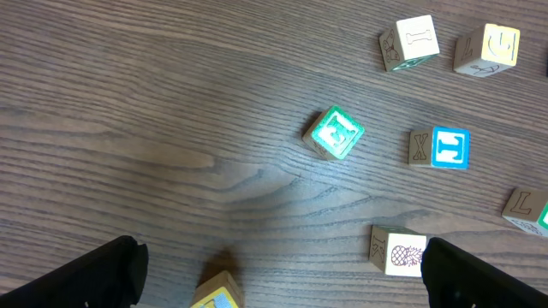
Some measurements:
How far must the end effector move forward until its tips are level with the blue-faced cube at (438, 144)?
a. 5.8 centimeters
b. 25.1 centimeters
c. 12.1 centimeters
c
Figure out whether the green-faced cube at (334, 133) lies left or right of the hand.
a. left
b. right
b
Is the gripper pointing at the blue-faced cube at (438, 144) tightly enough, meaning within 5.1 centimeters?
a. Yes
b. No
b
